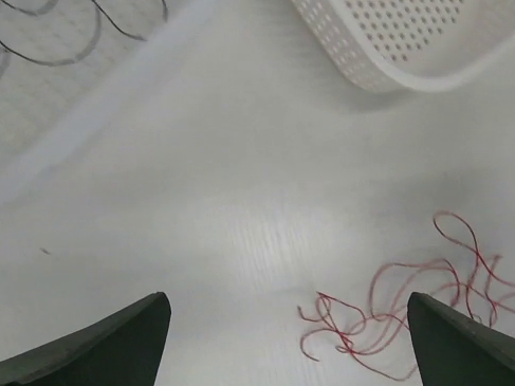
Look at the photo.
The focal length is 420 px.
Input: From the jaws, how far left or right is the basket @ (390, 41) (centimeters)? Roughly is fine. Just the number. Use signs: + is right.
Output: +10
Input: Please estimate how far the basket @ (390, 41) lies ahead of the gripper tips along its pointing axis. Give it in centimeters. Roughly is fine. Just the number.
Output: 34
